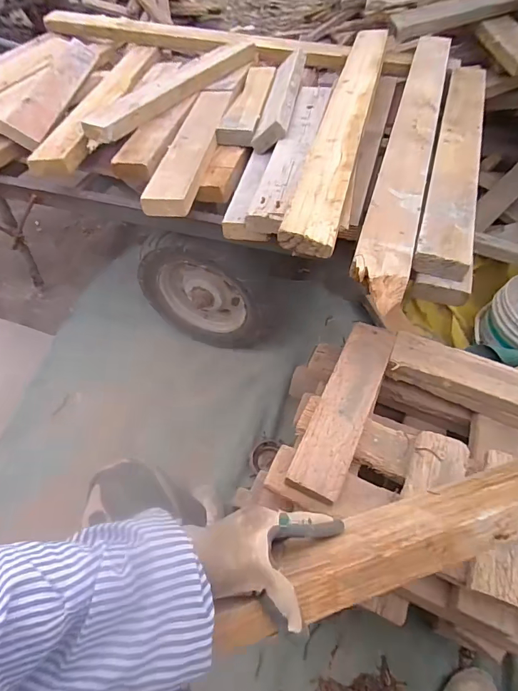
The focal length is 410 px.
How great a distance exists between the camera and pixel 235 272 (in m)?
1.032

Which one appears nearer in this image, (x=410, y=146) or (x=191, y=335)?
(x=410, y=146)

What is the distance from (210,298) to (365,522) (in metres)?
0.785

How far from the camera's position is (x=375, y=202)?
0.734 meters

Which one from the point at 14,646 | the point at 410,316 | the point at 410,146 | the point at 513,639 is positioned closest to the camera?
the point at 14,646

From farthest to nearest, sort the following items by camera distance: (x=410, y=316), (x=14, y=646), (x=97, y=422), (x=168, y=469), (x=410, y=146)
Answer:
(x=410, y=316), (x=97, y=422), (x=168, y=469), (x=410, y=146), (x=14, y=646)

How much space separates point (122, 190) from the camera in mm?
1051

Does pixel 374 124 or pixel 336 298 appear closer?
pixel 374 124

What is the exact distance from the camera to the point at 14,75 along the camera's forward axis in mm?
1197

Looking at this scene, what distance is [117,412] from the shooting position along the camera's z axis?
1178mm

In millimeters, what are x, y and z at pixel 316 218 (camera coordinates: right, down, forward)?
(92, -202, 654)

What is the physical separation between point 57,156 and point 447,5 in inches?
45.53

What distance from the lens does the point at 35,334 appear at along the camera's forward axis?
1.305 metres

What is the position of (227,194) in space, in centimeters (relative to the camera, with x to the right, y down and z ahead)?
(-6.8, -32.4, 88.2)

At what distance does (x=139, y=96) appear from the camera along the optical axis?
3.221 ft

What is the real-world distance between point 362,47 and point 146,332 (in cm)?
99.3

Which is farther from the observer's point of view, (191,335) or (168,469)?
(191,335)

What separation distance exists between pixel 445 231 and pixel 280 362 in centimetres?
60.6

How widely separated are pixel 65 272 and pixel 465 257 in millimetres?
1361

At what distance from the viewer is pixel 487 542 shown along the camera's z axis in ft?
1.392

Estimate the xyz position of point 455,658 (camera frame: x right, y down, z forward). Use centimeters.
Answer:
(39.1, 62.4, 81.6)

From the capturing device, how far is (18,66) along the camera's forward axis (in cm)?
125.2

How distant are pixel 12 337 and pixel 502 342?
4.752 feet
